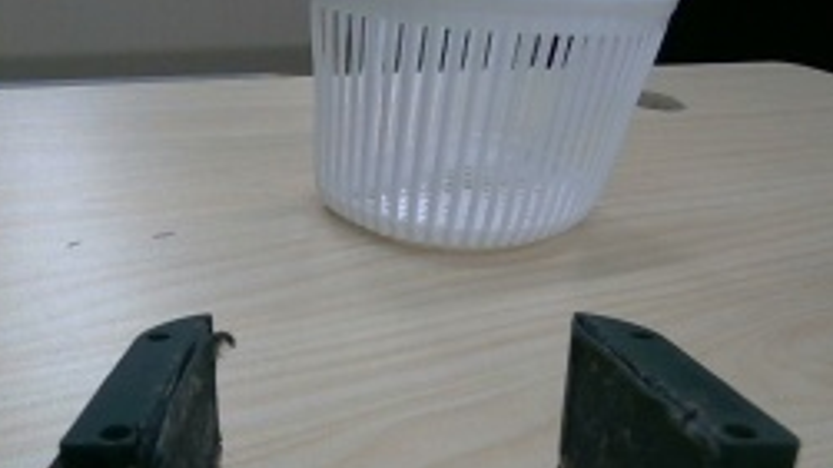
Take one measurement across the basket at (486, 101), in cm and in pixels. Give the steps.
Physical span ≈ 12.6 cm
Edges: (316, 82), (642, 82)
Span in the image = 642 - 316 = 326 px
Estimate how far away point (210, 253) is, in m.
0.271
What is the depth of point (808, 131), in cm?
52.4
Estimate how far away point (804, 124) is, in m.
0.536
